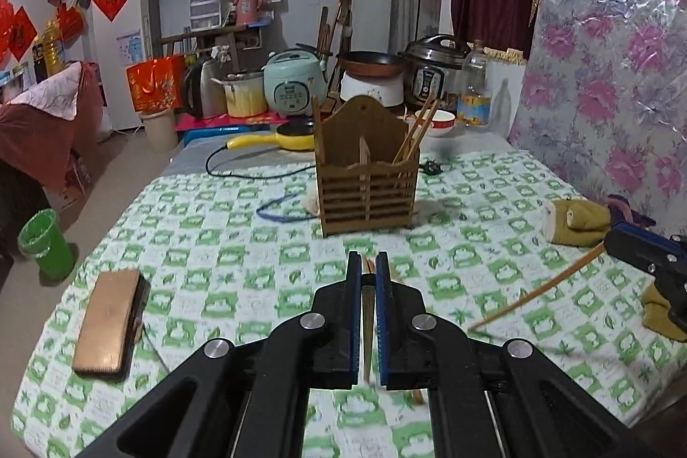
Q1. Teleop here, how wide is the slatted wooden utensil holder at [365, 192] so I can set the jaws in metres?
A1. 0.143 m

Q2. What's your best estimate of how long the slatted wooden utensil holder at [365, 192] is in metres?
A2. 0.201 m

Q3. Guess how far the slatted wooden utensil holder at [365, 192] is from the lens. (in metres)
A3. 0.443 m

